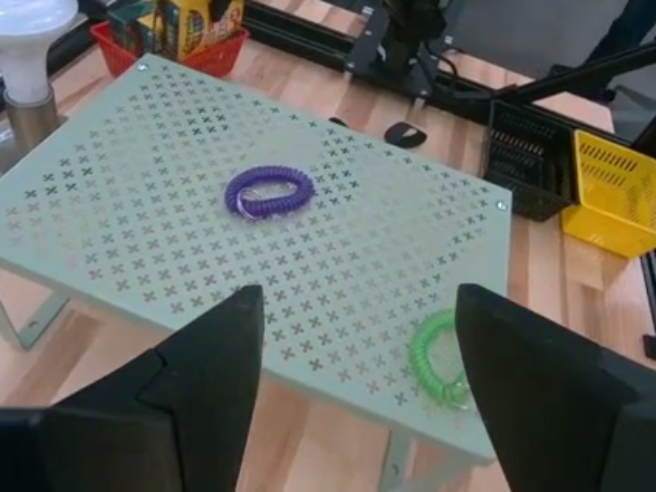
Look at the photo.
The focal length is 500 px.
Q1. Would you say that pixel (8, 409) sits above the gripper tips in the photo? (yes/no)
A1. No

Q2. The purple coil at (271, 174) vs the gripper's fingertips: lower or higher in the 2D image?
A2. Higher

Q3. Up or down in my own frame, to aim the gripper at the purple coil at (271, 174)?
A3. Down

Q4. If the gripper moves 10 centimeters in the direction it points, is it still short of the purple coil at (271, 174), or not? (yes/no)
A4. Yes

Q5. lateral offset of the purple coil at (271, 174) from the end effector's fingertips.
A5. 1.7 inches left

